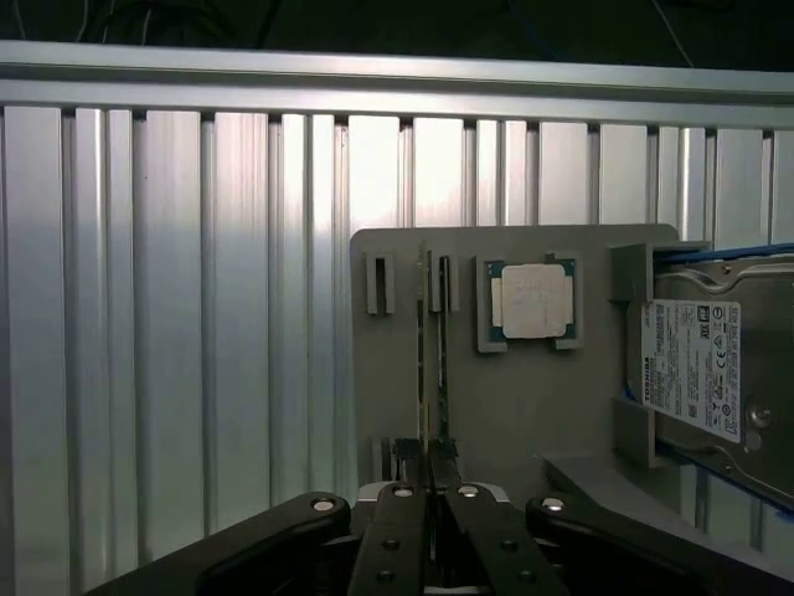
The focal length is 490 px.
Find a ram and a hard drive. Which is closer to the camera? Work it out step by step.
Ram: at (444, 360), depth ≈ 28.2 cm
Hard drive: at (701, 374), depth ≈ 23.2 cm
Depths: 23.2 < 28.2
Closer to the camera: hard drive
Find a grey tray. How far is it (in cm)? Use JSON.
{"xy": [521, 424], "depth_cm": 30.0}
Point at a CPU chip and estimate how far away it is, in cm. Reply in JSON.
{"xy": [536, 302], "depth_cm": 28.5}
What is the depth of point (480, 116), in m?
0.303
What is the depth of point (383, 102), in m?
0.298
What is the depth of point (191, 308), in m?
0.291
